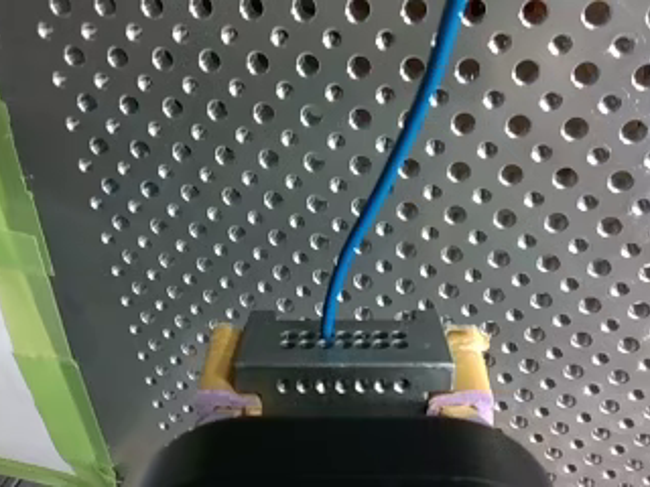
how far away is the spot at pixel x=368, y=78 from the spot at pixel x=263, y=92
A) 3.4 inches
B) 6.9 inches
C) 13.8 inches
D) 1.7 inches
D
how far away is the spot at pixel x=110, y=412 from the spot at pixel x=256, y=244
A) 7.2 inches
B) 13.7 inches
A
how far away is the spot at pixel x=90, y=414 from the spot at pixel x=506, y=57
A) 25.8 inches
B) 13.1 inches
B
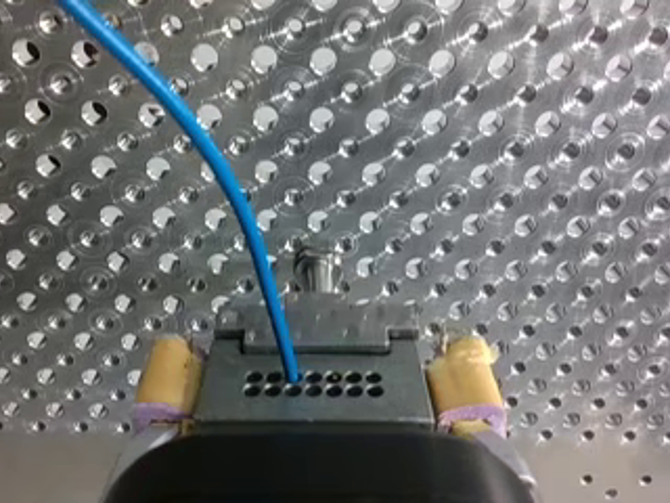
how far away is the spot at pixel x=622, y=304 from the small metal stud at pixel x=319, y=267
A) 8.0 inches
B) 5.0 inches
C) 3.2 inches
B
how far away is the spot at pixel x=82, y=476 from the spot at pixel x=400, y=225
A) 8.0 inches
B) 16.7 inches
A
how far away is the spot at pixel x=103, y=107 from the spot at pixel x=394, y=237
A) 4.6 inches
B) 8.5 inches
A
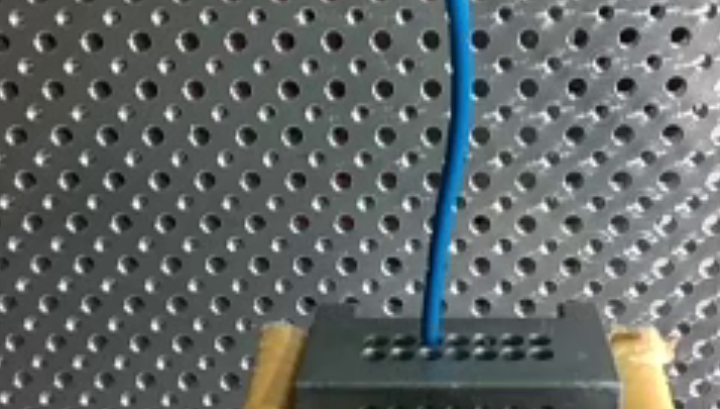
how far away is the spot at pixel x=609, y=259 from the spot at pixel x=34, y=101
A) 15.7 inches
B) 10.1 inches
C) 24.5 inches
D) 6.5 inches
B
how far away is the spot at pixel x=170, y=316 from the spot at pixel x=213, y=213
A) 2.2 inches
B) 1.1 inches
A
how far away is the spot at pixel x=670, y=301 from the spot at pixel x=361, y=140
A) 6.0 inches
B) 3.0 inches
A
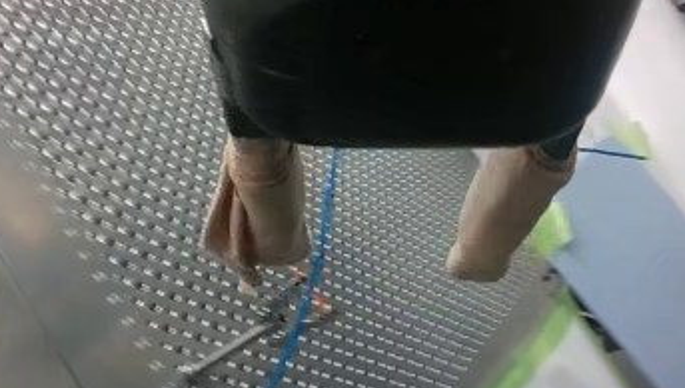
how far away is the spot at pixel x=662, y=105 from the spot at pixel x=166, y=357
A) 49.4 inches
B) 29.2 inches
C) 83.7 inches
D) 141.8 inches
A
how far away is the spot at pixel x=272, y=271 from the spot at pixel x=72, y=59
A) 5.4 inches
B) 1.4 inches
C) 2.8 inches
D) 10.4 inches
D
how far away is the spot at pixel x=304, y=337 from the spot at pixel x=652, y=83
A) 44.4 inches
B) 13.5 inches
C) 24.5 inches
A
